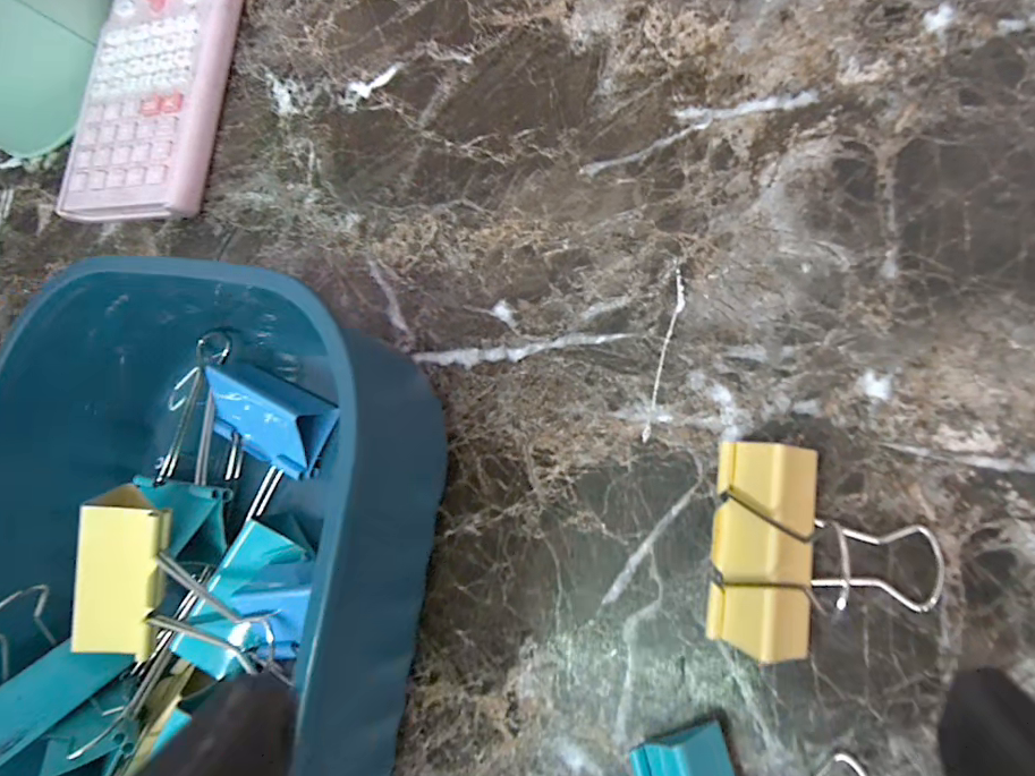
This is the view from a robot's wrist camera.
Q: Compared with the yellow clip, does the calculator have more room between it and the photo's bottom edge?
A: yes
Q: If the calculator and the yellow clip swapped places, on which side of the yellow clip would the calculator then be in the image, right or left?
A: right
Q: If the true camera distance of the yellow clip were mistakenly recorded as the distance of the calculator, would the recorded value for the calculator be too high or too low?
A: too low
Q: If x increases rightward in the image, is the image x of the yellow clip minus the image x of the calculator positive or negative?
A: positive
